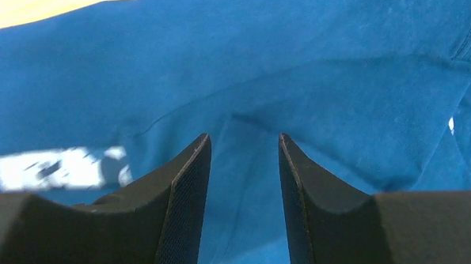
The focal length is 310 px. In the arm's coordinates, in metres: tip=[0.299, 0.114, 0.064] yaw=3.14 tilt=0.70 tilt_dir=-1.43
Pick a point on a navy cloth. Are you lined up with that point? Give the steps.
Navy cloth: pixel (352, 53)
Spot straight below the gripper: (252, 122)
Gap right in the picture ≈ 0.056 m
Gap up in the picture ≈ 0.040 m
Picture right, in the arm's axes = (cos(yaw), sin(yaw)) = (cos(3.14), sin(3.14)) = (-1.000, 0.002)
Picture up, in the arm's axes = (-sin(yaw), cos(yaw)) = (-0.002, -1.000)
Move = gap right * picture right + gap up * picture up = 0.056 * (-1.000, 0.002) + 0.040 * (-0.002, -1.000) = (-0.056, -0.040) m
New position = tip + move = (0.299, 0.114) + (-0.056, -0.040) = (0.243, 0.074) m
Length of the move = sqrt((-0.056)^2 + (-0.040)^2) = 0.069 m
Lined up (within 0.02 m)? 0.069 >= 0.02, so no
